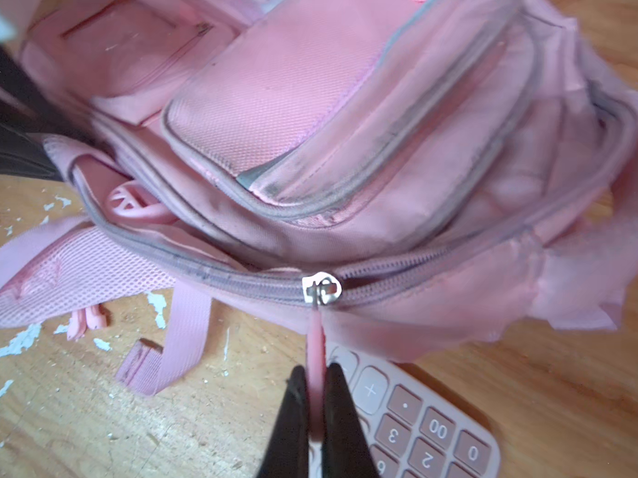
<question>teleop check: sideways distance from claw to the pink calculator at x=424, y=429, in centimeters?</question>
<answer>right by 7 cm</answer>
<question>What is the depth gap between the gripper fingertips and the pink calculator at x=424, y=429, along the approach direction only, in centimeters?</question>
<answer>5 cm</answer>
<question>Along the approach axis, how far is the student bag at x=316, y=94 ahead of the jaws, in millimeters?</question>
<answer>112 mm</answer>
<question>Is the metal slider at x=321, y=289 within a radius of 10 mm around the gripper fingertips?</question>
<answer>no</answer>
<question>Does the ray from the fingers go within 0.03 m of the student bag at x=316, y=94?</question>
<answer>no</answer>
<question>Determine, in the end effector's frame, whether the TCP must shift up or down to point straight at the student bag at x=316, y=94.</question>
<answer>up</answer>
